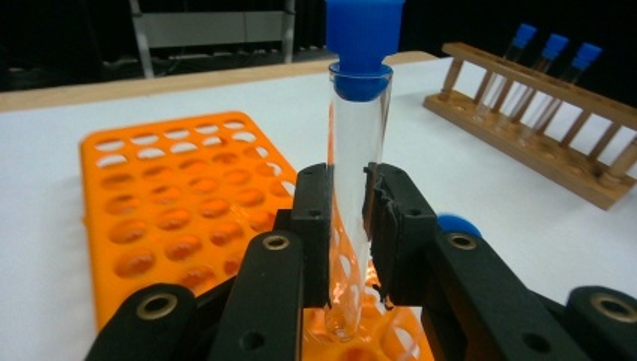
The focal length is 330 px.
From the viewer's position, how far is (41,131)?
30.5 cm

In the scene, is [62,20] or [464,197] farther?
[62,20]

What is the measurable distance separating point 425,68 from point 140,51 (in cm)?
140.5

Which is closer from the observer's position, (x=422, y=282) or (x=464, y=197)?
(x=422, y=282)

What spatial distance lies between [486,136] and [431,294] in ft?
1.233

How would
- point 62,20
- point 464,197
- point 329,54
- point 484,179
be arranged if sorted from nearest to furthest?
point 464,197 < point 484,179 < point 62,20 < point 329,54

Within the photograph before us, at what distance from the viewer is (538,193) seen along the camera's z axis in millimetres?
328

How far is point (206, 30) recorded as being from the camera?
1.622m

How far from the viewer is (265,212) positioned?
194 mm

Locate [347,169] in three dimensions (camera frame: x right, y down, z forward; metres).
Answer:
(0.007, -0.003, 0.075)

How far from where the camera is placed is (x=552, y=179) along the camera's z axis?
1.143 ft

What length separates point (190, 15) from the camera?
1.539 metres

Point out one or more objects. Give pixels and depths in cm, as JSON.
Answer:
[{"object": "blue cap", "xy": [362, 35], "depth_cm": 6.0}]

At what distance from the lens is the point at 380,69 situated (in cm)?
6.6

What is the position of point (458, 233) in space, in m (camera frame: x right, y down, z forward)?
(0.032, 0.012, 0.074)

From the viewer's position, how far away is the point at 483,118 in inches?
16.33

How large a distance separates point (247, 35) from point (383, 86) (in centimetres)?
188.0

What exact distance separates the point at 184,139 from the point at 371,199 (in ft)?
0.656
